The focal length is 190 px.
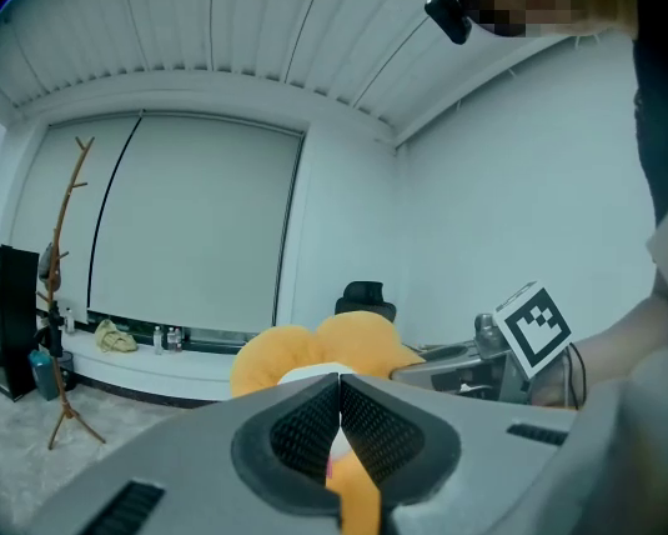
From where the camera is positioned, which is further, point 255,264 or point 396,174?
point 396,174

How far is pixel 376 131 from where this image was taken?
5.739 ft

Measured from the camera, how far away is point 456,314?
1.12 meters

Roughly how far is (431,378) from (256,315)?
1.48 m

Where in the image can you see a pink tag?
(329,469)

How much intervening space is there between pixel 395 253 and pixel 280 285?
1.08 m

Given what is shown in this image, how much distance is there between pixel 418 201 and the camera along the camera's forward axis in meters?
1.61

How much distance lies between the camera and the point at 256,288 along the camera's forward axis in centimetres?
144.0

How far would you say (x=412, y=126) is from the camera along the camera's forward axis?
61.63 inches

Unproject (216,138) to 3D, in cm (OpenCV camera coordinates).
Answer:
(-104.6, -118.6, 138.3)

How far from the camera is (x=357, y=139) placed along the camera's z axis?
68.38 inches

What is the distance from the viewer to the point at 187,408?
97.2cm

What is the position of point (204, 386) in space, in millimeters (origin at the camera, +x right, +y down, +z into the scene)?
(-945, 846, 1050)

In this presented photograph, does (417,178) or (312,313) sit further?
(417,178)

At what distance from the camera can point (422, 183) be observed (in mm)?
1597

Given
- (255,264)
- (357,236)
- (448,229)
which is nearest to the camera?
(448,229)

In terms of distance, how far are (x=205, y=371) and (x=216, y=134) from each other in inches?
78.14

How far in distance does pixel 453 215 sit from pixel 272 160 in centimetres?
158.1
